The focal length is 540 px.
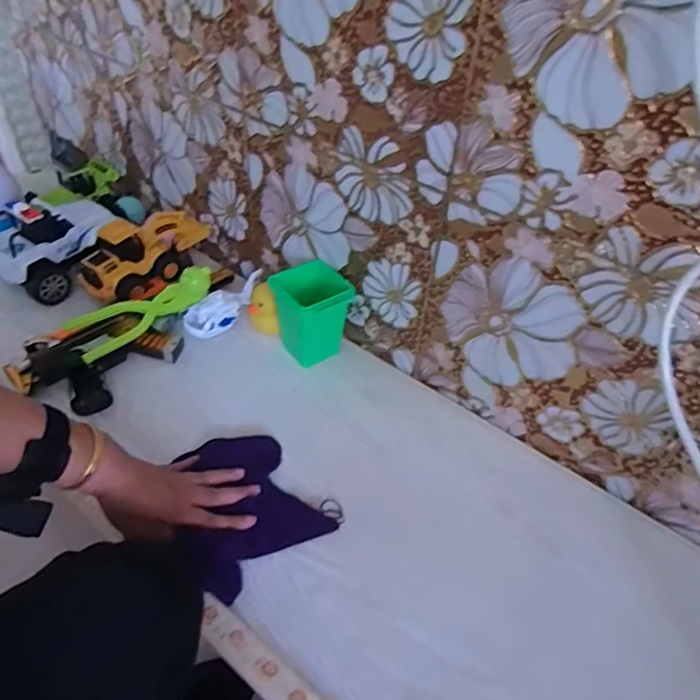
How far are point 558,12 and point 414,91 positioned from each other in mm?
142

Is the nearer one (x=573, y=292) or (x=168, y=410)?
(x=573, y=292)

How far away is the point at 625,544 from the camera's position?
56.1 cm

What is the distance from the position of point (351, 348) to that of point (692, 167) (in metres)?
0.459

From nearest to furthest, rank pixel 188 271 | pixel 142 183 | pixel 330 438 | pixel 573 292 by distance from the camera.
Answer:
1. pixel 573 292
2. pixel 330 438
3. pixel 188 271
4. pixel 142 183

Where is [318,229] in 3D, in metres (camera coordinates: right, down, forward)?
(-0.041, -0.155, 0.699)

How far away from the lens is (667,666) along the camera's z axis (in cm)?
46.7

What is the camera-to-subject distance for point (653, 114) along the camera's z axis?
0.401 metres

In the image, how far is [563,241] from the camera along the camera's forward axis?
49.6 cm

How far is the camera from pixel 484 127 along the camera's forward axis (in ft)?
1.602

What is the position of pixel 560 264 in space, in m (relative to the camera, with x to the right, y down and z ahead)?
(0.198, -0.081, 0.510)

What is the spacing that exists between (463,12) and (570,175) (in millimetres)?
161

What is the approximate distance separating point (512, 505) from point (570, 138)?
0.375 meters

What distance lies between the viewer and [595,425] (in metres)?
0.578

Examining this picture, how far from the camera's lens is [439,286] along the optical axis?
0.622m

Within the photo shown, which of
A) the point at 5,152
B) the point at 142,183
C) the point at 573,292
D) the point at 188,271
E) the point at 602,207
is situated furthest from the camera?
the point at 5,152

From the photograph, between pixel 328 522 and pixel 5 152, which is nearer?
pixel 328 522

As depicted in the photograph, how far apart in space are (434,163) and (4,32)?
0.887m

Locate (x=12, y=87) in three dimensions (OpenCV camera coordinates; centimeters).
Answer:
(-64.7, -50.3, 103.6)

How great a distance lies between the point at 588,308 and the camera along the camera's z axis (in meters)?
0.515

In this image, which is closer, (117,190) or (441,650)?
(441,650)

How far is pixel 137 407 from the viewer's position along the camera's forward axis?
0.671m

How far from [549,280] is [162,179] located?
642 millimetres
